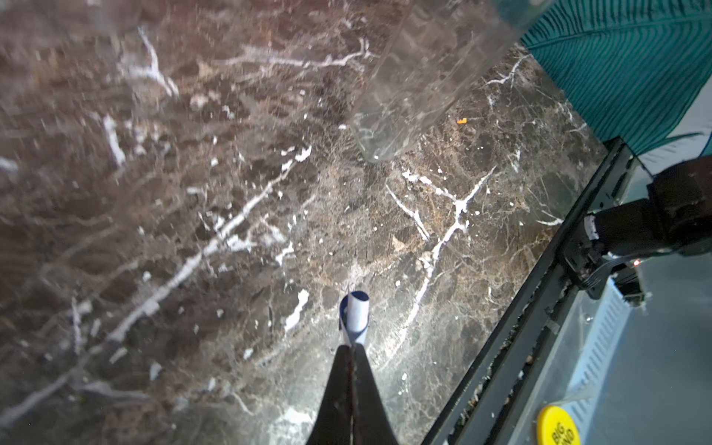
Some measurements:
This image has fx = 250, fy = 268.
**Question:** distance from camera to the point at (x=406, y=176) (cm)? A rough figure will do. Tell me briefly.
**Answer:** Close to 28 centimeters.

**Question:** depth from camera for the curled white-and-blue paper label located at (x=356, y=316)
Answer in cm. A rough figure will do. Use a full sentence.
**Answer:** The camera is 9 centimeters from the curled white-and-blue paper label located at (x=356, y=316).

**Question:** I'd like to know which is nearer the camera: the point at (x=244, y=79) or the point at (x=626, y=352). Tell me briefly.
**Answer:** It's the point at (x=244, y=79).

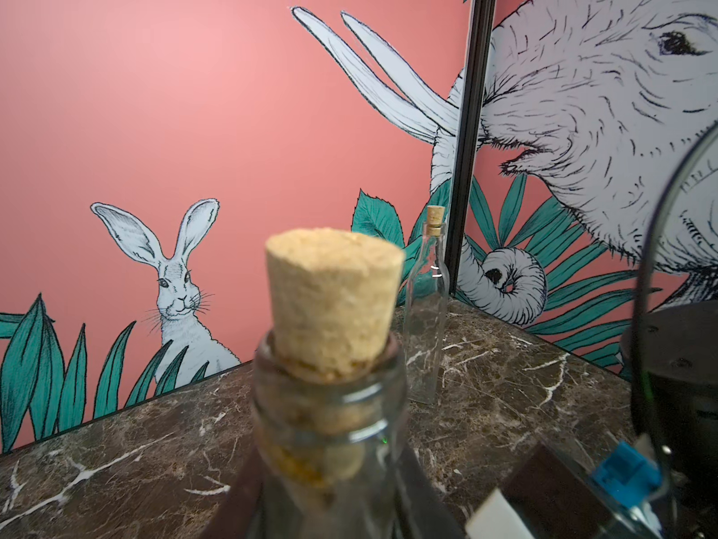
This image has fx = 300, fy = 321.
**Question:** distance from camera to the point at (x=248, y=465) (cm)? A rough figure will do. Tell me briefly.
**Answer:** Close to 7 centimeters.

**Question:** depth from camera for the point at (x=40, y=485)
Answer in cm. A rough figure will do. Tell me briefly.
**Answer:** The camera is 32 centimeters from the point at (x=40, y=485).

**Question:** I'd like to know which is nearer the camera: the point at (x=176, y=115) or the point at (x=72, y=118). Tell me briefly.
**Answer:** It's the point at (x=72, y=118).

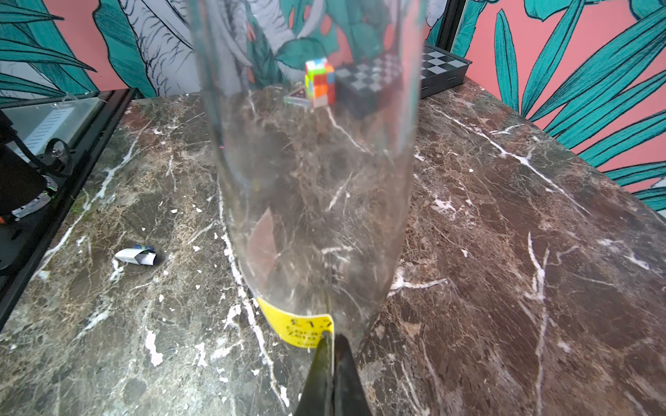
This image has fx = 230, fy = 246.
**Question:** distance from camera to the point at (x=141, y=20) (cm)? A rough figure will do. Tell me briefly.
**Answer:** Close to 43 centimeters.

**Question:** depth from camera for the point at (x=606, y=48)
Answer in cm. A rough figure will do. Tell me briefly.
**Answer:** The camera is 32 centimeters from the point at (x=606, y=48).

**Question:** I'd like to know which is nearer the camera: the point at (x=146, y=218) or the point at (x=331, y=352). Tell me briefly.
**Answer:** It's the point at (x=331, y=352).

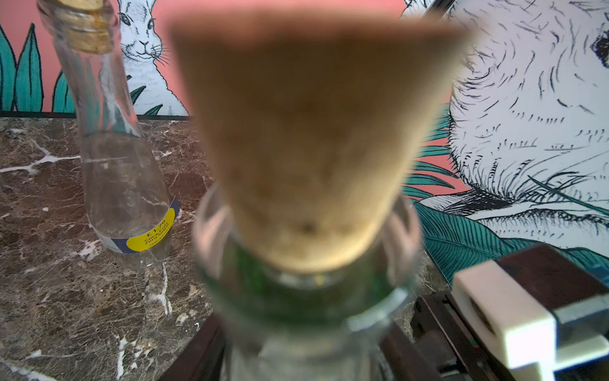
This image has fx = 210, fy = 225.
**Question:** distance from camera to the point at (x=61, y=272) (cm)? A rough figure will do. Tell me briefly.
**Answer:** Close to 28 centimeters.

**Question:** depth from camera for the point at (x=81, y=116)
Answer in cm. A rough figure will do. Tell me briefly.
**Answer:** The camera is 13 centimeters from the point at (x=81, y=116).

**Question:** I'd like to know which is nearer the camera: the point at (x=187, y=300) or the point at (x=50, y=97). Tell me briefly.
**Answer:** It's the point at (x=187, y=300).

